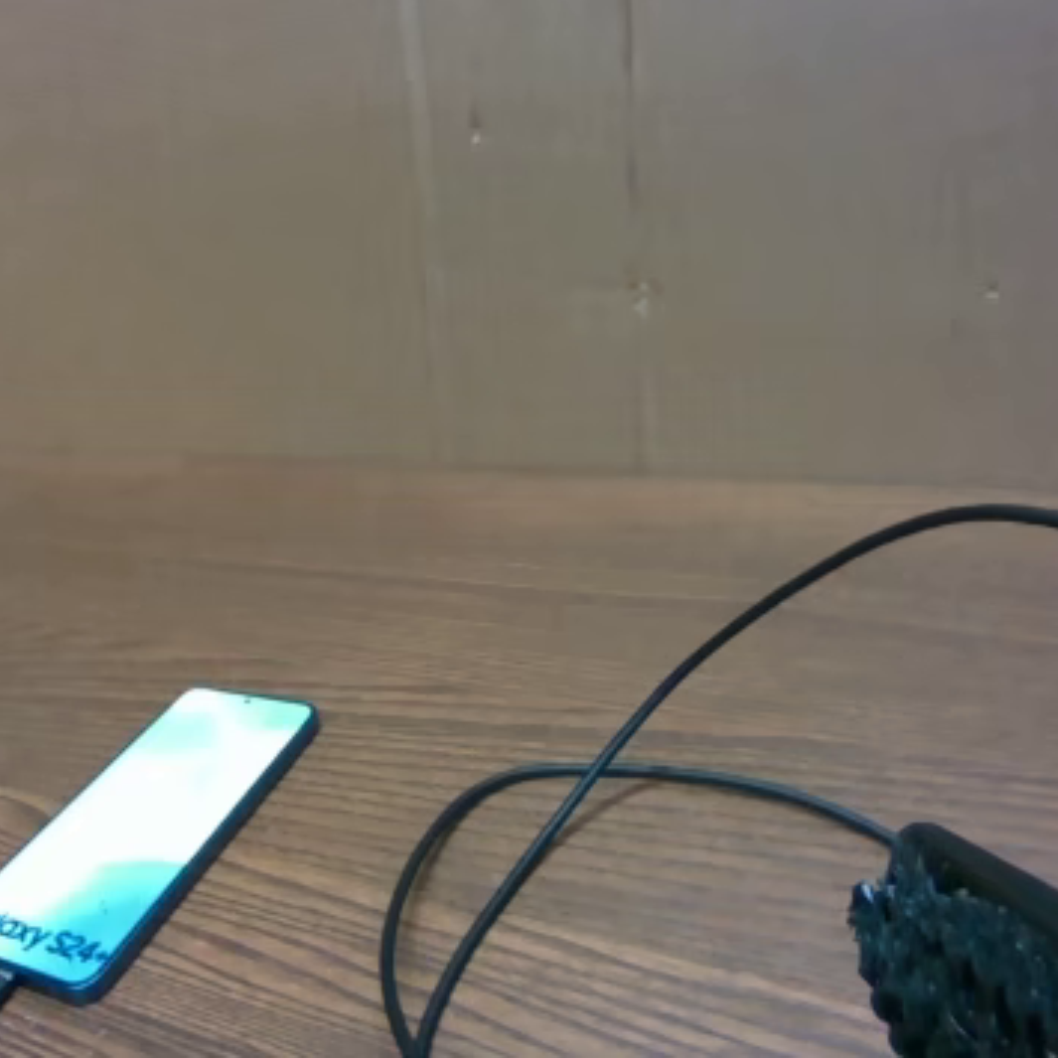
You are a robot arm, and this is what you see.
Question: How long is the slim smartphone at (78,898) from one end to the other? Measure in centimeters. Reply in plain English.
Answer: Judging from the image, the slim smartphone at (78,898) is about 15.3 cm long.

